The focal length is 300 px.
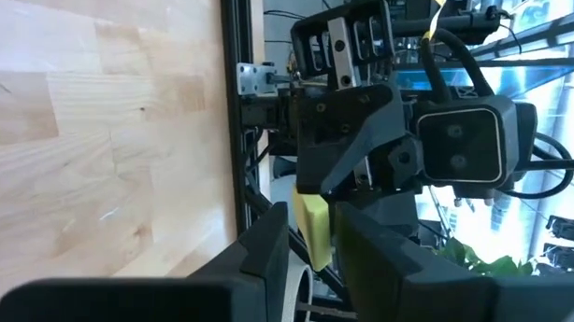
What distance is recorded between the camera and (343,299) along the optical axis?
0.52 meters

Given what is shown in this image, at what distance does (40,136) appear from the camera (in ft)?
0.73

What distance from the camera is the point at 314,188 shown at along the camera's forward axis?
11.7 cm

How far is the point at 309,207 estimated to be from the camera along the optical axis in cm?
10.9

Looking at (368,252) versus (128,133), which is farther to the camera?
(128,133)

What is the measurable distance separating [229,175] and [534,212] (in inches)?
160.80

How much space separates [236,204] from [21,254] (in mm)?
341

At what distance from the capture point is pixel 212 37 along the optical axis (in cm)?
43.9

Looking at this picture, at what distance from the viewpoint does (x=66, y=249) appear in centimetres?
24.4

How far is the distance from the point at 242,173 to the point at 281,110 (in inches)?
4.98

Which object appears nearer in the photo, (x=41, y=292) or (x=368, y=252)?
(x=41, y=292)

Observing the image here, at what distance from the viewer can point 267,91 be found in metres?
0.57

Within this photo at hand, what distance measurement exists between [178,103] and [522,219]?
4.24 m

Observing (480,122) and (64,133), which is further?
(64,133)

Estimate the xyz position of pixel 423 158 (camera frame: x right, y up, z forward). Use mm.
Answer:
(87, 2, 193)

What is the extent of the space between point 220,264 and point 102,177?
0.26 meters

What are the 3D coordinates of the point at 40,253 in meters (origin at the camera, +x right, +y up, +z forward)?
(-0.187, -0.070, 0.225)

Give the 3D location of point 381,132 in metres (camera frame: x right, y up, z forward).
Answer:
(0.049, 0.015, 0.157)

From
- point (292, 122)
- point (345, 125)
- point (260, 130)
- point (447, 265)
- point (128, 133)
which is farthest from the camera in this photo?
point (260, 130)

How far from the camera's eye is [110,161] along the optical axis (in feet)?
0.93

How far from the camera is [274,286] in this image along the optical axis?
7.1cm

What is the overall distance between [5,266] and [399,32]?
100.6 cm

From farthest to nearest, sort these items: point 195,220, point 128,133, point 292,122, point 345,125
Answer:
point 292,122 → point 195,220 → point 128,133 → point 345,125
